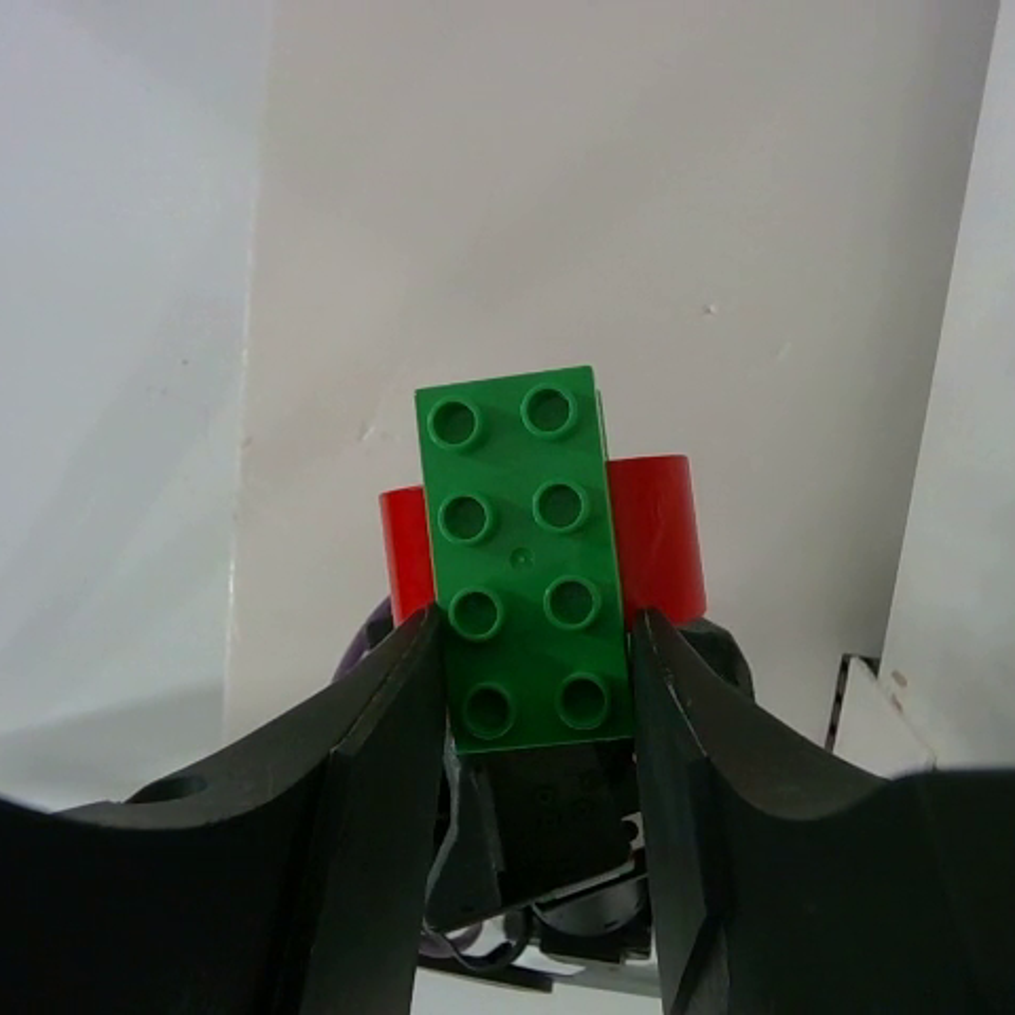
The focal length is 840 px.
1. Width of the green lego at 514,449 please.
3.0 centimetres.
